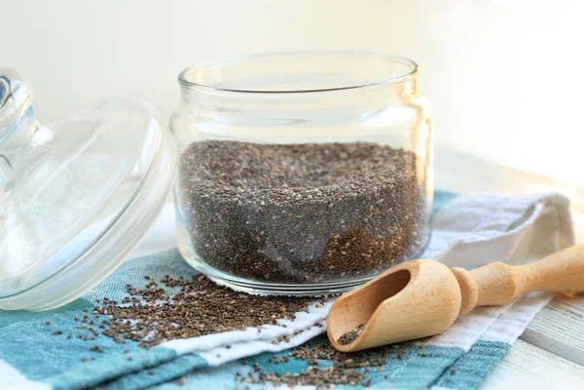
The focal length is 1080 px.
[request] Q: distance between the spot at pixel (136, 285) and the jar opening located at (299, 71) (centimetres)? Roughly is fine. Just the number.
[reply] 13
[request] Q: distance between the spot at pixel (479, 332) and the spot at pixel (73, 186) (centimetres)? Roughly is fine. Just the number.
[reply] 16
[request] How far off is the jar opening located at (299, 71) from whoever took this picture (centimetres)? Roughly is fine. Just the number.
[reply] 49
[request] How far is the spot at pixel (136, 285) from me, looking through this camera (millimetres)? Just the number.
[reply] 425
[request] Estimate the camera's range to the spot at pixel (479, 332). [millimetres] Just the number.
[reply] 387
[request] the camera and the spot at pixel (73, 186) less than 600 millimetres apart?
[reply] Yes
